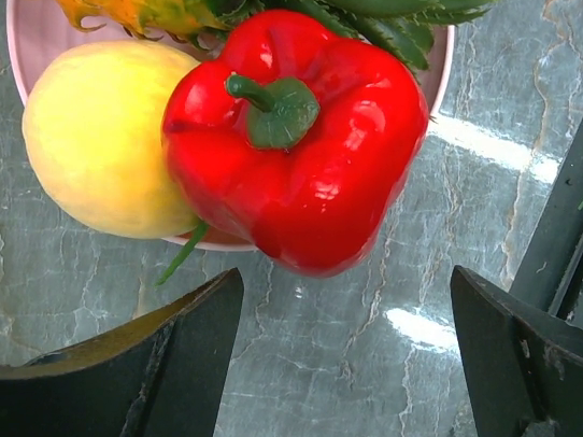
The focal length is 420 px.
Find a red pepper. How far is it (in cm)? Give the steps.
Location: (295, 132)
Endpoints: (240, 235), (339, 37)
Size in pixels = √((339 − 240)² + (235 − 37)²) = 221 px
Actual size ≈ 6.1 cm
Depth = focal length × actual size ÷ size in pixels = 420 × 6.1 ÷ 221 = 11.6 cm
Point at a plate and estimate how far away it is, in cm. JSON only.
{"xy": [41, 33], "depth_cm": 19.7}
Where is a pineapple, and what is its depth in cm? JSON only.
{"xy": [388, 9], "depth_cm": 14.4}
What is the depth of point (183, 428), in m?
0.10
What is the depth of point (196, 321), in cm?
10.5
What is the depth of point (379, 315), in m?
0.23
